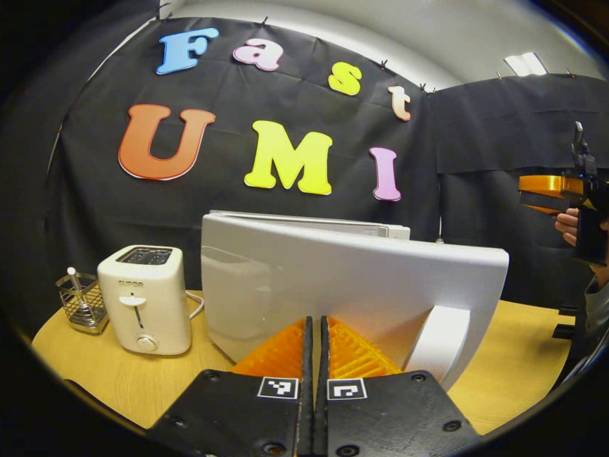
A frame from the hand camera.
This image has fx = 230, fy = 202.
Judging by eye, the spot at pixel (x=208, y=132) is 621 mm from the camera.
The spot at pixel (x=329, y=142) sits 828 mm from the camera.
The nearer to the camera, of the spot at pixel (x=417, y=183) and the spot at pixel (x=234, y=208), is the spot at pixel (x=234, y=208).
